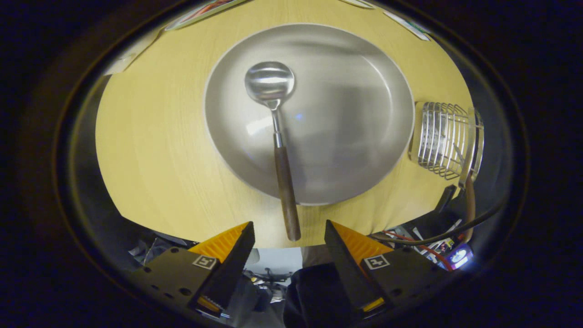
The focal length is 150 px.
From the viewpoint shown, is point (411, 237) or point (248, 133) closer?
point (248, 133)

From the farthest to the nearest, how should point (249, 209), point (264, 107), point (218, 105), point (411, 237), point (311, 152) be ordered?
point (411, 237)
point (249, 209)
point (311, 152)
point (264, 107)
point (218, 105)

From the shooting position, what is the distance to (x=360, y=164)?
0.154 meters

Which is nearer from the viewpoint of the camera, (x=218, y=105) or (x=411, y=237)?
(x=218, y=105)

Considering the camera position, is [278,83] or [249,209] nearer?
[278,83]

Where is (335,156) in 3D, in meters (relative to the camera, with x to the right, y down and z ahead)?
(0.045, -0.017, 0.157)

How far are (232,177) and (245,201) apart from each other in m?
0.039

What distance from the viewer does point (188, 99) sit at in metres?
0.119

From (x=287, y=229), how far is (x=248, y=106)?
140mm

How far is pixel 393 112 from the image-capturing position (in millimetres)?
130

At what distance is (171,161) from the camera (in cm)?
14.6

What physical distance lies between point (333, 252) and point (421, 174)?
0.213 metres

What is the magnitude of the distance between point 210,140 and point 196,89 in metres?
0.085

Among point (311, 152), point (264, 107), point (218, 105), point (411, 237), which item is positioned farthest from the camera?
point (411, 237)

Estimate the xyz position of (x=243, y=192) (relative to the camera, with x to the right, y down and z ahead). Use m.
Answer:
(-0.062, 0.032, 0.173)

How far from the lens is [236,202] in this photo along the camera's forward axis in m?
0.178

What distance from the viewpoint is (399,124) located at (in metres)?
0.129

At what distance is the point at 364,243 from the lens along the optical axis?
0.307 feet

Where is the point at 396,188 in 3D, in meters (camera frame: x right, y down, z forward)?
(0.158, 0.034, 0.191)

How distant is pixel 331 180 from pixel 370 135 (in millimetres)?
73

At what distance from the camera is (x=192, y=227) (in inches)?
7.68

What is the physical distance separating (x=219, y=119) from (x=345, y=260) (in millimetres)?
164

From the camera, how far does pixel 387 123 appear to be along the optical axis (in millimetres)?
138
